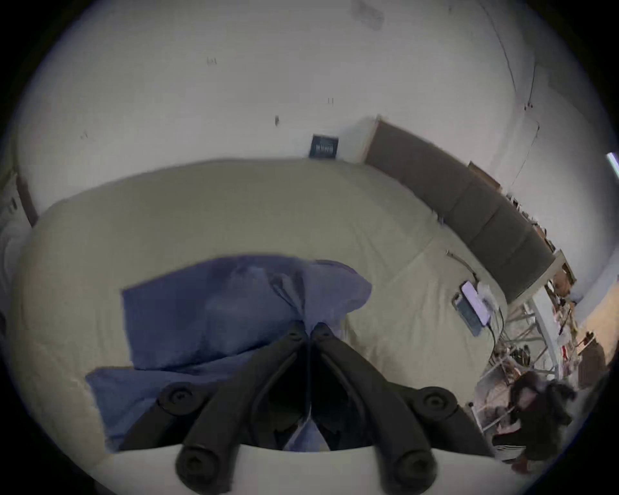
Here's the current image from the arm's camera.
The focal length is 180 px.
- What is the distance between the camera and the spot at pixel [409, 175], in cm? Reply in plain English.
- The spot at pixel [409, 175] has a depth from the camera of 77.2 cm.
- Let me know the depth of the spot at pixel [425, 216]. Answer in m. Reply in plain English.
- The range from the camera to the spot at pixel [425, 216] is 0.655 m.
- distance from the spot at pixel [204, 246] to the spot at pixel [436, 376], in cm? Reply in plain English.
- The segment joining the spot at pixel [204, 246] and the spot at pixel [436, 376] has a length of 55.1 cm.
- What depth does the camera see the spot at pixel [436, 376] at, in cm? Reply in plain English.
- The spot at pixel [436, 376] lies at roughly 25.0 cm from the camera.
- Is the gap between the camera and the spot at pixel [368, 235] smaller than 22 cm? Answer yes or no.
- No.
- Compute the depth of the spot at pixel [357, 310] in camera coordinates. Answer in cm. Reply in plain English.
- The spot at pixel [357, 310] lies at roughly 32.3 cm from the camera.
